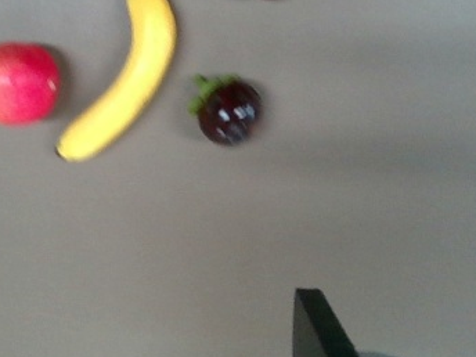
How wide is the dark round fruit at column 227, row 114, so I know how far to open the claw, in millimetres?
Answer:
56 millimetres
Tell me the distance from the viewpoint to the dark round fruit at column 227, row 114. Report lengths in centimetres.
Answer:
46.8 centimetres
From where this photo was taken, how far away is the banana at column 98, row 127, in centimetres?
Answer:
49.7 centimetres
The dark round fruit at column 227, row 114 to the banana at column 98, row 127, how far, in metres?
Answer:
0.120 metres
